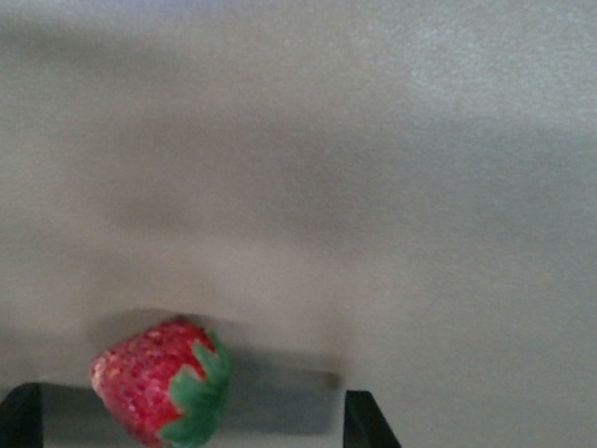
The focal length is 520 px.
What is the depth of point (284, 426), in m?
0.15
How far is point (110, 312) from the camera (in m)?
0.14
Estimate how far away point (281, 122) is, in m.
0.13
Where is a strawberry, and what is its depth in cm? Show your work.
Position in the image: (162, 382)
Opposite edges: (115, 416), (229, 359)
Apparent size = √((229 - 115)² + (416 - 359)²) = 127 px
Actual size ≈ 3.1 cm
Distance from the camera = focal length × actual size / apparent size = 520 × 3.1 / 127 = 12.7 cm
